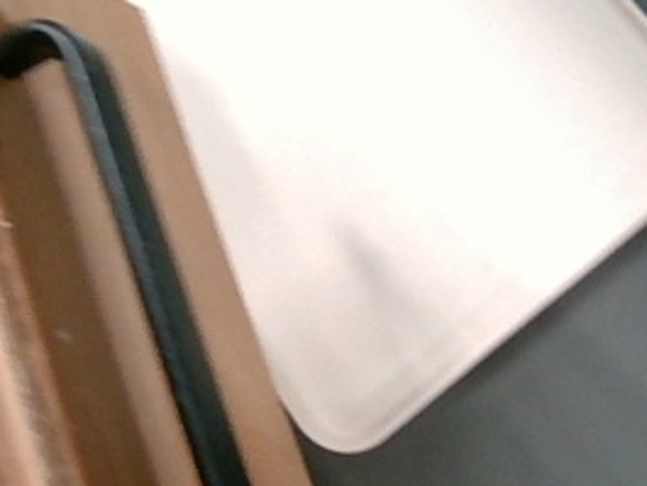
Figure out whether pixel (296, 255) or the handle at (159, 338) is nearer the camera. the handle at (159, 338)
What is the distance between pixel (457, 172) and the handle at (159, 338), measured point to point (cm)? 28 cm
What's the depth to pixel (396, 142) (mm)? 505 mm
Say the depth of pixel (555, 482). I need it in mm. 448 mm
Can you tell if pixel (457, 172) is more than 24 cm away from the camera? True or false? true
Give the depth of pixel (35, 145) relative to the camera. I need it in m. 0.27 m
